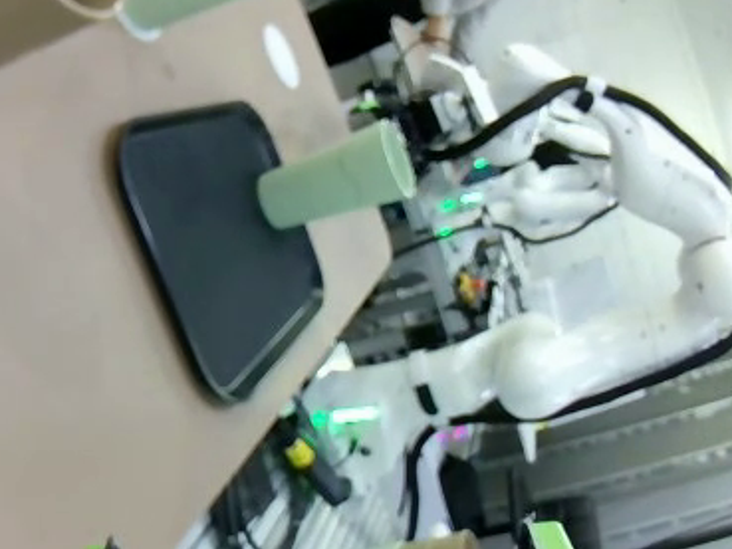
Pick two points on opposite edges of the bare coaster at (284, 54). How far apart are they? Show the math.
True size ≈ 10.3 cm
Edge pixels: (267, 24), (295, 88)
Size in the image = √((295 - 267)² + (88 - 24)²) = 70 px
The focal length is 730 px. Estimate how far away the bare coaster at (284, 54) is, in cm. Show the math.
Depth = focal length × true size / size in the image = 730 × 10.3 / 70 = 107.4 cm
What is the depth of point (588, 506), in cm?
363.8
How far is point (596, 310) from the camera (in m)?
2.486
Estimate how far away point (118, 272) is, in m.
0.543
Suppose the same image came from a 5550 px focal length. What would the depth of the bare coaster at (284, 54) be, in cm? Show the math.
Depth = focal length × true size / size in the image = 5550 × 10.3 / 70 = 816.6 cm
